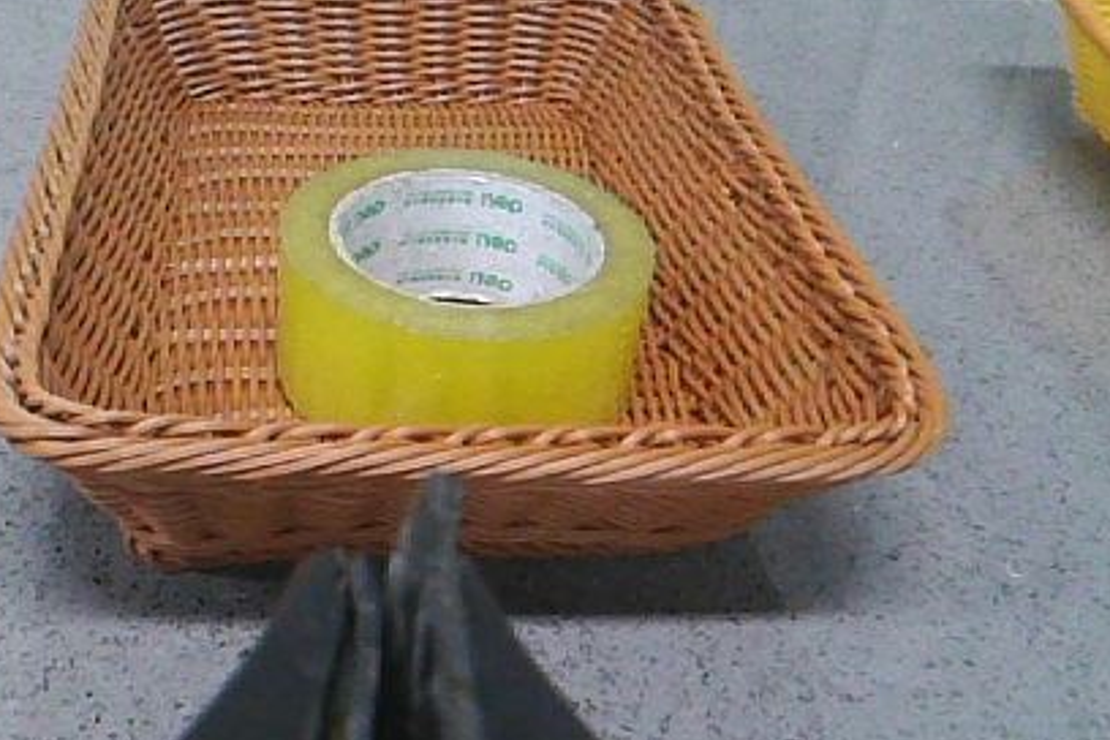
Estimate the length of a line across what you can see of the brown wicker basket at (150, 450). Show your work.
Real span ≈ 24.4 cm
Opposite edges: (5, 265), (840, 234)
Span in the image = √((840 − 5)² + (265 − 234)²) = 836 px
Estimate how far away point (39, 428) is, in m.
0.300
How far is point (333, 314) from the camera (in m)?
0.362
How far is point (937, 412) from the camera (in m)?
0.335
